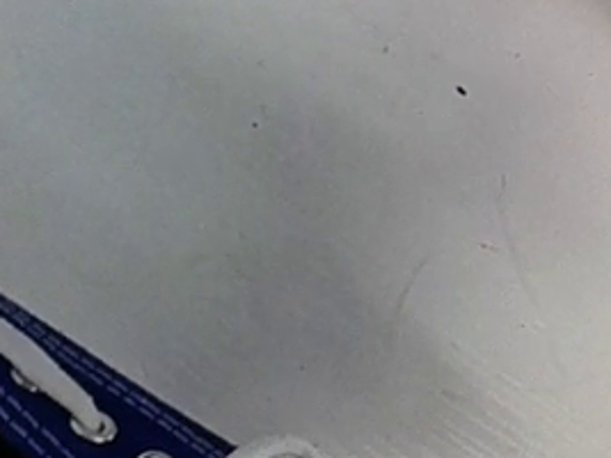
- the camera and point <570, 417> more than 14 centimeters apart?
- Yes
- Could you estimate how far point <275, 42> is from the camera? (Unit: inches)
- Around 11.4 inches
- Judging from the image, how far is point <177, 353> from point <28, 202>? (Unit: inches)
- Around 2.4 inches
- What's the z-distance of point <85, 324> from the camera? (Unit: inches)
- Around 8.2 inches
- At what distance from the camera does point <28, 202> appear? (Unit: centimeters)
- Around 21.4 centimeters
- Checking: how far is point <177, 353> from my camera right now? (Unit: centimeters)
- Around 21.8 centimeters
